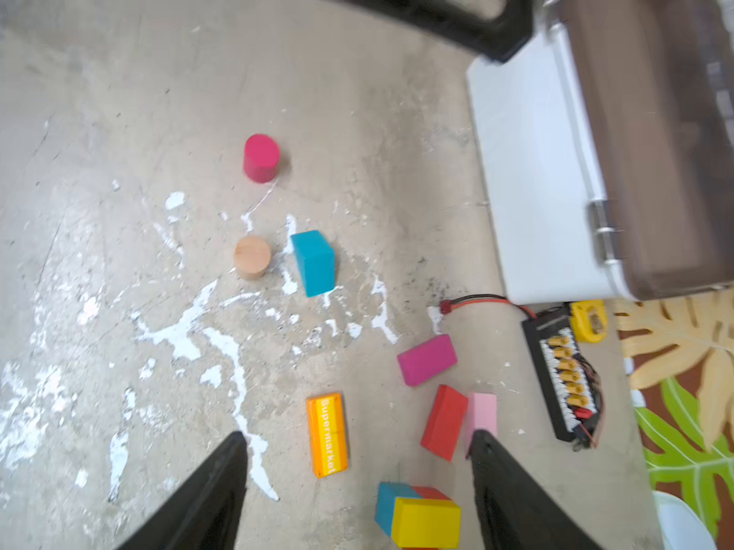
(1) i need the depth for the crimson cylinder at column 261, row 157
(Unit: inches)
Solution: 10.4 in.
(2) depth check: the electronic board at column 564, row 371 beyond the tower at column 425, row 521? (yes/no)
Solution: Yes.
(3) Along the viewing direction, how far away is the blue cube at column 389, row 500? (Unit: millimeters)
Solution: 266 mm.
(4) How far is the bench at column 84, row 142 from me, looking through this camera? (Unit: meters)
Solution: 0.238 m.
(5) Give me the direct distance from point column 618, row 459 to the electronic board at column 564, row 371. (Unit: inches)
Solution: 6.1 in.
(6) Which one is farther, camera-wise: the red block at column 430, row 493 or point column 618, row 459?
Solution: Point column 618, row 459.
